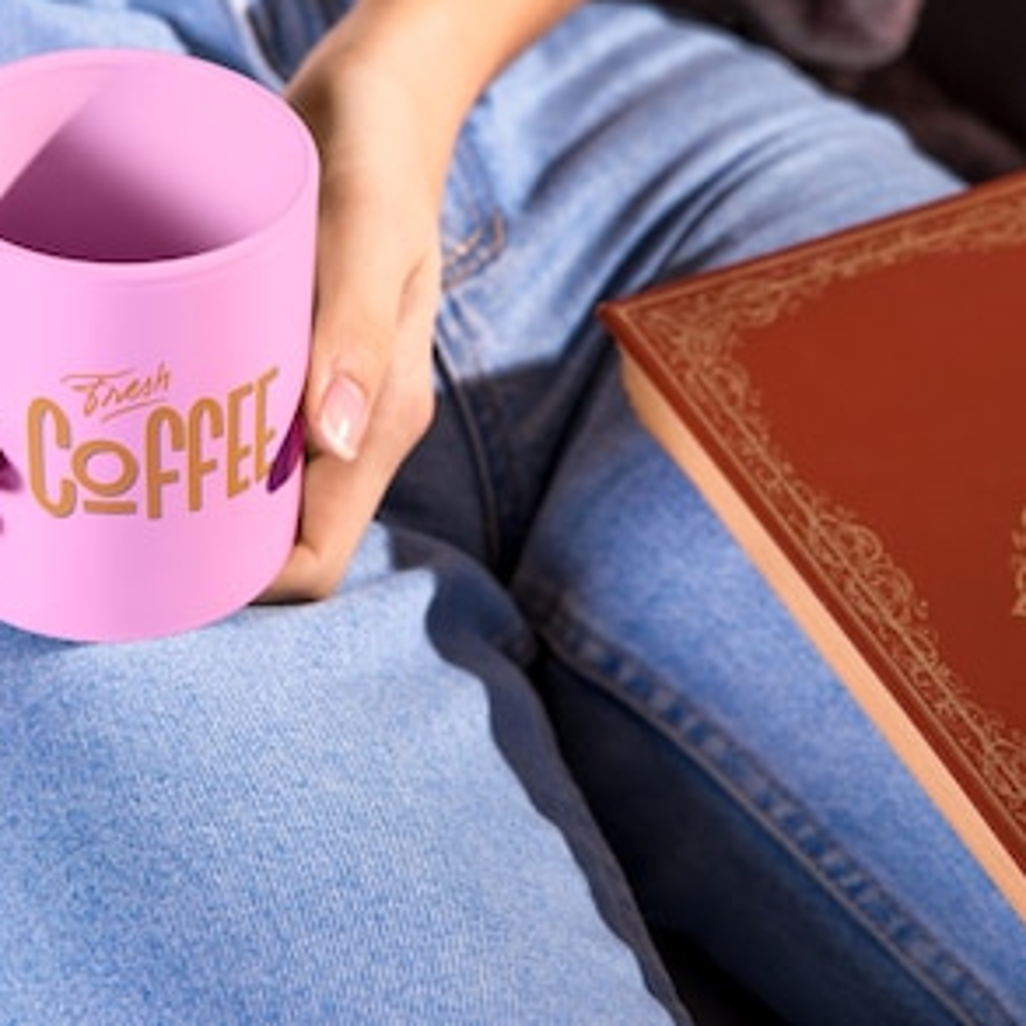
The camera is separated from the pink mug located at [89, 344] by 0.62 m.
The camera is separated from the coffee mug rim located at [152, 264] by 0.62 m.
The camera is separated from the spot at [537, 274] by 0.83 m.
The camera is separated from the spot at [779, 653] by 0.76 m.
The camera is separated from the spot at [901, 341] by 0.78 m.
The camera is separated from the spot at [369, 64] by 0.78 m.
